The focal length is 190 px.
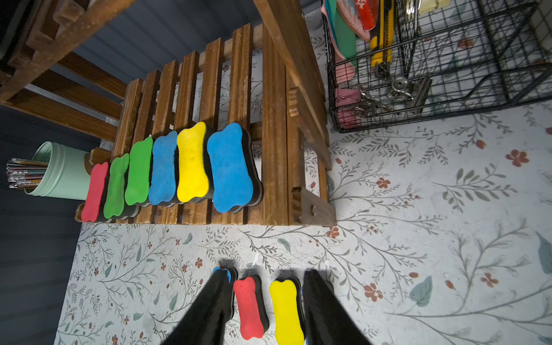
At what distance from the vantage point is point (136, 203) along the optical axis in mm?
213

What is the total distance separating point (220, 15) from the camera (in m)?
0.417

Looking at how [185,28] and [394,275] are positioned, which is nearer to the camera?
[394,275]

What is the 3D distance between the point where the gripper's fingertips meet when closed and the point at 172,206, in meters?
0.156

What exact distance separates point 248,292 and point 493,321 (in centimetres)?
26.8

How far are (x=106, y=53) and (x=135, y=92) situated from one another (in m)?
0.324

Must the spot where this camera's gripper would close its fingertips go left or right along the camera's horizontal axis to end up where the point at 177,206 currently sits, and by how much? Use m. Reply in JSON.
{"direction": "left", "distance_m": 0.097}

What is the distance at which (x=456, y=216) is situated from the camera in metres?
0.223

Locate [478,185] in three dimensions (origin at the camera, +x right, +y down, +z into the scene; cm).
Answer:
(24.2, 1.7, 22.1)

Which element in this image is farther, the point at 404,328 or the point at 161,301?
the point at 161,301

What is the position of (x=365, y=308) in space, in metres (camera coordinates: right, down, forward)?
(0.122, 0.160, 0.238)

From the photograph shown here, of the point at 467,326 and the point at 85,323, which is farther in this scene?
the point at 85,323

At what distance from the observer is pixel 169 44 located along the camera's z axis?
478mm

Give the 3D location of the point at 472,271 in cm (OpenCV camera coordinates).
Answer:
(22.0, 10.2, 20.7)

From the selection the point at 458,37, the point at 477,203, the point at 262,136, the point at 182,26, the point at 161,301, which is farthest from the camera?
the point at 182,26

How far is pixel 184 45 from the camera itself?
483 millimetres

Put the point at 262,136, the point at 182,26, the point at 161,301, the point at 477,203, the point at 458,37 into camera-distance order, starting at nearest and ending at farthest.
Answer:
the point at 262,136 < the point at 477,203 < the point at 458,37 < the point at 161,301 < the point at 182,26

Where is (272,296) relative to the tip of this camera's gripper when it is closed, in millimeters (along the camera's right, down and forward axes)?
(7, 113, 173)

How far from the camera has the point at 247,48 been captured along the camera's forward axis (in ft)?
0.719

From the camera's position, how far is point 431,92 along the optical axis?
262 mm

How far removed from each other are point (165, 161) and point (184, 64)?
0.139 metres

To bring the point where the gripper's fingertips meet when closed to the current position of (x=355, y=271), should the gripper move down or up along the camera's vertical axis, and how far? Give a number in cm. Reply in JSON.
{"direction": "down", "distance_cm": 7.3}

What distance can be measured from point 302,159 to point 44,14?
210mm

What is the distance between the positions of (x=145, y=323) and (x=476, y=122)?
61.2 cm

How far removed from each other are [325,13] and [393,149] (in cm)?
18.3

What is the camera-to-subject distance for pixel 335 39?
0.253 metres

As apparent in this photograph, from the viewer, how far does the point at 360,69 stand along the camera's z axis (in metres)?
0.309
